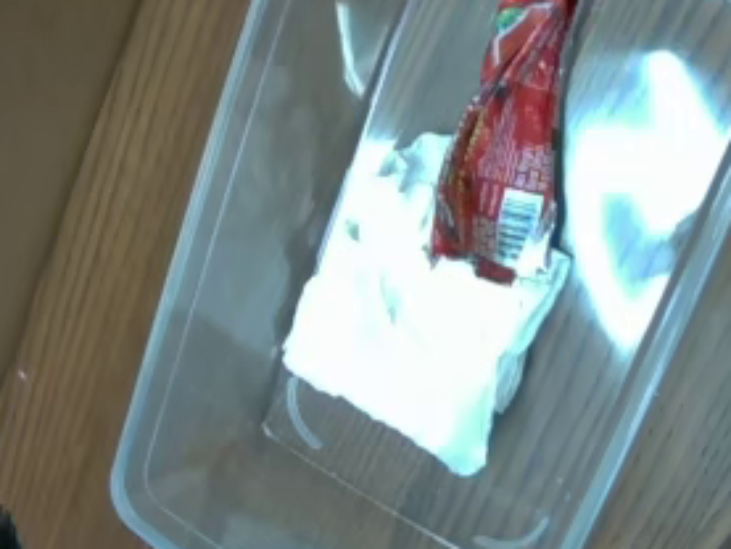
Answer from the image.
Which sits further from the lens, the spot at [589, 112] or the spot at [22, 510]?
(1) the spot at [589, 112]
(2) the spot at [22, 510]
(2) the spot at [22, 510]
does the spot at [241, 1] exceed 10 inches in distance from the camera
(1) No
(2) Yes
(2) Yes
In this picture, how far from the camera is the spot at [259, 38]?
(1) 12.7 inches
(2) 26.6 inches
(1) 12.7 inches
How far apart are the spot at [589, 112] and the spot at [22, 510] in real space, point to point?
(1) 16.5 inches
(2) 33.6 inches
(1) 16.5 inches
Looking at this photo, what's the depth of the spot at [711, 223]?
(1) 4.8 inches
(2) 22.5 inches
(3) 13.5 inches
(4) 8.1 inches
(3) 13.5 inches
Could you work out the distance between the spot at [711, 223] and the spot at [259, 38]?
(1) 7.7 inches
(2) 12.9 inches
(3) 4.6 inches
(1) 7.7 inches
What depth does the camera see the spot at [481, 355] at?
(1) 82.9 inches
(2) 15.2 inches
(3) 47.1 inches
(4) 26.8 inches
(2) 15.2 inches
